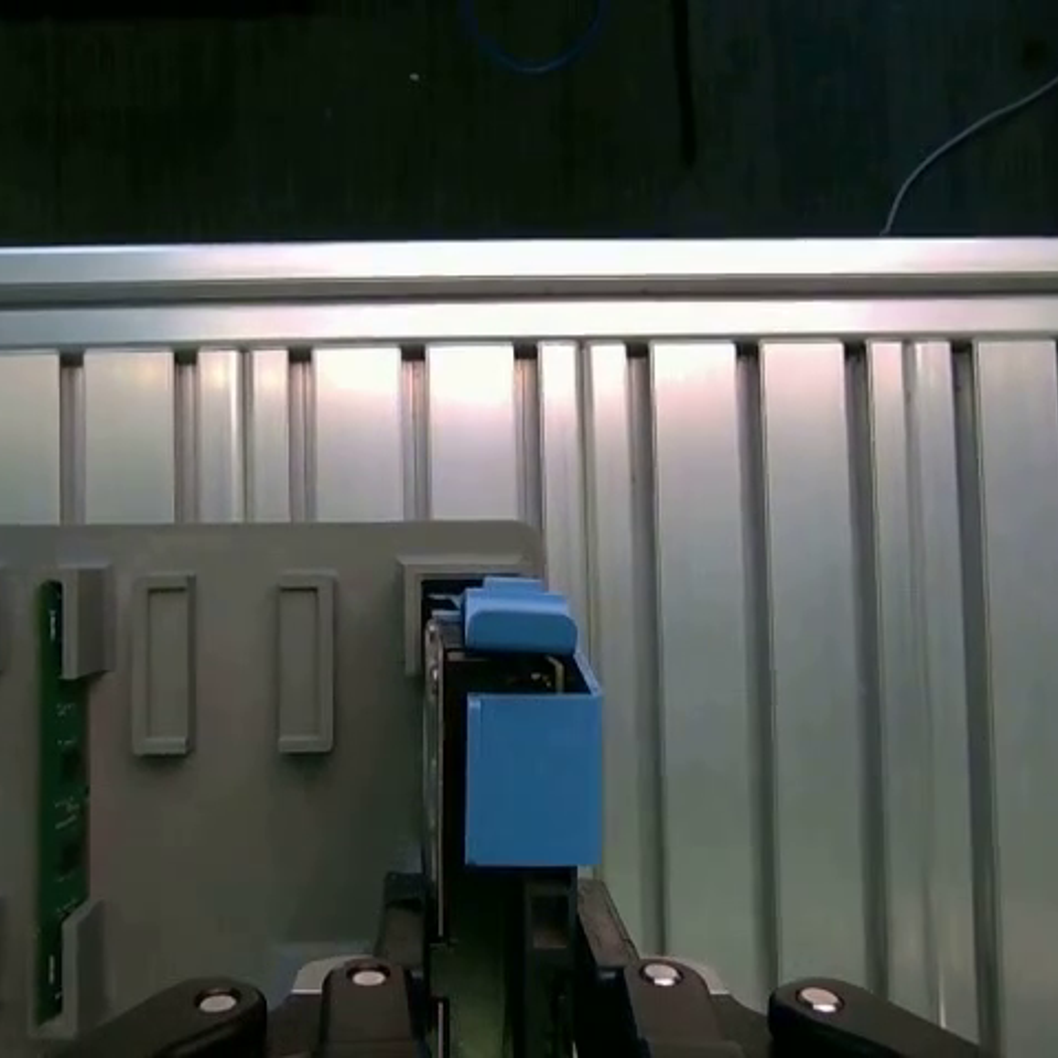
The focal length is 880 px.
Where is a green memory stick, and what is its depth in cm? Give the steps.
Position in the image: (62, 818)
Edges: (61, 585), (61, 1015)
Span in the image = 1015 − 585 = 430 px
Actual span ≈ 13.4 cm
Distance from the camera = focal length × actual span / span in the image = 880 × 13.4 / 430 = 27.4 cm
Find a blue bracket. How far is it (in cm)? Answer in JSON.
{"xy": [527, 772], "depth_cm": 12.4}
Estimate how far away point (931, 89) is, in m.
1.162
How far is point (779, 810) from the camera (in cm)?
30.7
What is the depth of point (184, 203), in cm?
110.9
